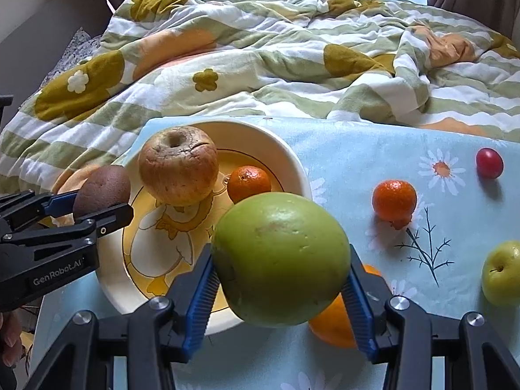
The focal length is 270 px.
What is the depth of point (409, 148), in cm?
25.6
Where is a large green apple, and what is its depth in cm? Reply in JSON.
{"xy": [281, 259], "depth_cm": 8.0}
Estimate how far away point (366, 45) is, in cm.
68.6
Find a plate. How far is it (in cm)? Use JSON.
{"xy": [291, 158], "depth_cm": 22.1}
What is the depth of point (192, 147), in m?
0.206
